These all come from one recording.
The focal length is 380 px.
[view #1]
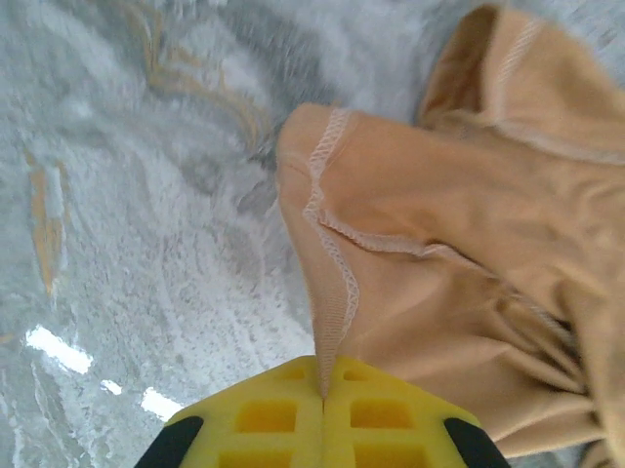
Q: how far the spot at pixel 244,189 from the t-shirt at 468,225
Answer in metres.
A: 0.095 metres
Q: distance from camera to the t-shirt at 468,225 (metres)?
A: 0.155 metres
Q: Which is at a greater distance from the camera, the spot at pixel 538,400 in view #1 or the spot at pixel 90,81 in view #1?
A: The spot at pixel 538,400 in view #1
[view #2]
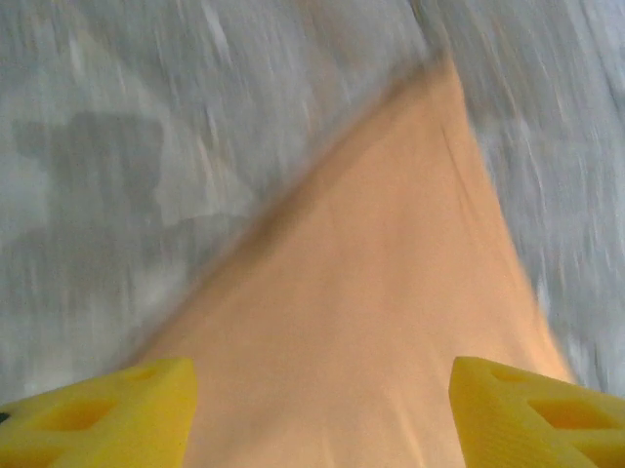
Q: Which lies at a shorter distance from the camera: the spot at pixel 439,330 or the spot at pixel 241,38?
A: The spot at pixel 241,38
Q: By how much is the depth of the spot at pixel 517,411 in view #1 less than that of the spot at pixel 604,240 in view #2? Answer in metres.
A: 0.066 metres
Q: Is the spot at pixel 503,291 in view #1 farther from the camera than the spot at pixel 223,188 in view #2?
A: Yes
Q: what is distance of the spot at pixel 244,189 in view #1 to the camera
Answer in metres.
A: 0.165 metres
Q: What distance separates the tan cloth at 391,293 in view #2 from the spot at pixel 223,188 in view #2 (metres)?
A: 0.083 metres
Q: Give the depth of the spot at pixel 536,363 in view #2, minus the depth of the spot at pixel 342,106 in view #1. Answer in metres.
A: 0.055 metres
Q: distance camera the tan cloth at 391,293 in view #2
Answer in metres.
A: 0.161 metres
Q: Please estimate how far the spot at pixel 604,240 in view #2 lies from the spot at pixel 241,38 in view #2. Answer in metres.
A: 0.245 metres
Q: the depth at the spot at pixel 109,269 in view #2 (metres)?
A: 0.109 metres
